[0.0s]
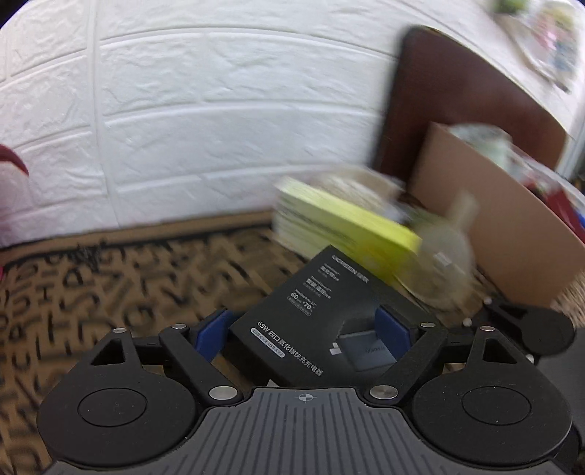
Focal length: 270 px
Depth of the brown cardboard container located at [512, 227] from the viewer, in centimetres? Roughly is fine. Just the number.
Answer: 23
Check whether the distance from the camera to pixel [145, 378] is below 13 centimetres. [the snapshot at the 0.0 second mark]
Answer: yes
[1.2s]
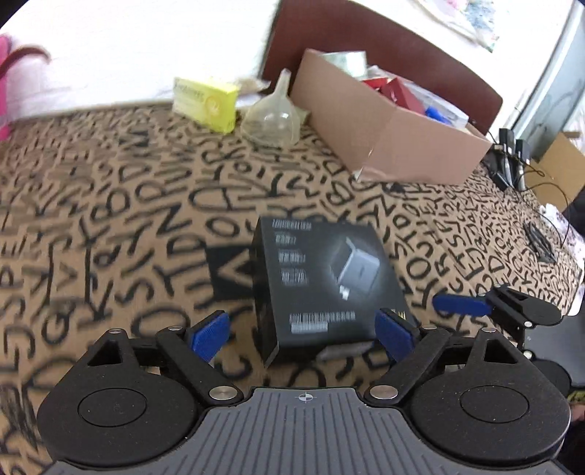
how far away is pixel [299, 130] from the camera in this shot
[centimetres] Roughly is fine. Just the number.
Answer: 37
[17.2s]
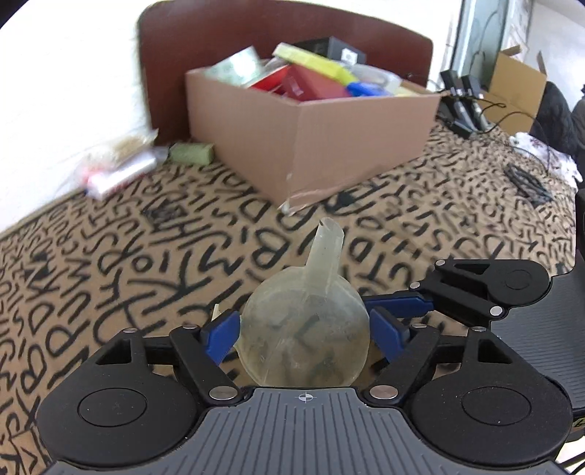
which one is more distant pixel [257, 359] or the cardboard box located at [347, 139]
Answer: cardboard box located at [347, 139]
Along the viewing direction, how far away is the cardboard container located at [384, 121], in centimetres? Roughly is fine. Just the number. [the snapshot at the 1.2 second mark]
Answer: 29
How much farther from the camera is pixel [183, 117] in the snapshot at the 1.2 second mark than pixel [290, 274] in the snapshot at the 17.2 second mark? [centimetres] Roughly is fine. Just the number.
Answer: 21
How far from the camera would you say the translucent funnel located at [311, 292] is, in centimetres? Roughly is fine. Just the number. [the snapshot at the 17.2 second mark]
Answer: 13
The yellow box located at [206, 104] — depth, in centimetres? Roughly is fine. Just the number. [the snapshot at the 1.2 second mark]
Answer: 32
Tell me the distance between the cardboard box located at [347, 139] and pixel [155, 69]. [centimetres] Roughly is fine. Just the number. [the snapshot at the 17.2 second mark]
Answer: 31
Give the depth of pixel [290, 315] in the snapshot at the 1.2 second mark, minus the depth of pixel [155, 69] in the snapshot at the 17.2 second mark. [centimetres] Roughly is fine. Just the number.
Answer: -14
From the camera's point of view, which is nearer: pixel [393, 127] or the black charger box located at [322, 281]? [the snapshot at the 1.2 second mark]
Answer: black charger box located at [322, 281]
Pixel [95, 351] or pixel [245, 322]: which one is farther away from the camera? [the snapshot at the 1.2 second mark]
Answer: pixel [245, 322]
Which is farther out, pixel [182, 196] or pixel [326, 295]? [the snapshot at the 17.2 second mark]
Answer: pixel [182, 196]
